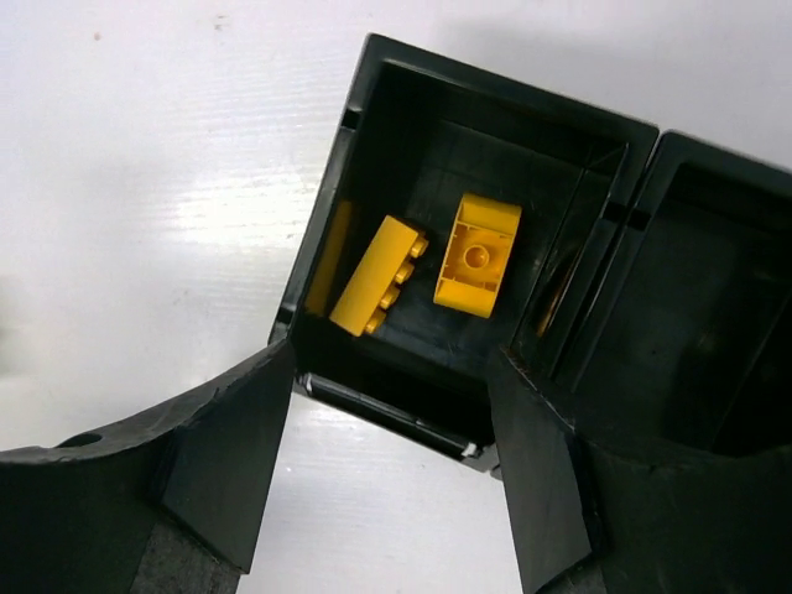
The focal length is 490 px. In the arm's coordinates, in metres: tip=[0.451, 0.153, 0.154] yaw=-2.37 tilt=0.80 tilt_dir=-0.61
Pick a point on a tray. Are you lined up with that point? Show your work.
Tray: at (507, 89)
Where the gripper would land if lowered vertically: (440, 308)
Gap right in the picture ≈ 0.033 m
Gap up in the picture ≈ 0.093 m
Picture right, in the arm's axes = (cos(yaw), sin(yaw)) = (cos(-2.37), sin(-2.37)) = (-0.717, -0.697)
Picture up, in the arm's axes = (-sin(yaw), cos(yaw)) = (0.697, -0.717)
Move = gap right × picture right + gap up × picture up = 0.033 × (-0.717, -0.697) + 0.093 × (0.697, -0.717) = (0.041, -0.090) m
New position = tip + move = (0.451, 0.153) + (0.041, -0.090) = (0.492, 0.063) m
Distance to move = √(0.041² + (-0.090)²) = 0.099 m
Lined up (within 0.02 m)? 0.099 ≥ 0.02, so no
